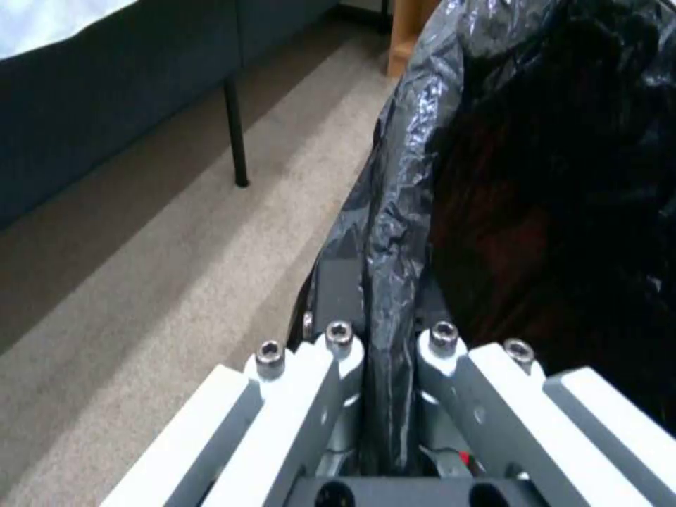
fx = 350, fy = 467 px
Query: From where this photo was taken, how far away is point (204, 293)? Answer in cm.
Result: 55.8 centimeters
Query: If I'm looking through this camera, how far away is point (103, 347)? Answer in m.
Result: 0.490 meters
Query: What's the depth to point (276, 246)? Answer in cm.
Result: 63.2 centimeters
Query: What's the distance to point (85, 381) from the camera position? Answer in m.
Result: 0.459 meters
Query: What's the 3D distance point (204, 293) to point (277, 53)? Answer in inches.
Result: 32.8 inches
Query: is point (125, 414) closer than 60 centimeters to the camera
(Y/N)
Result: Y
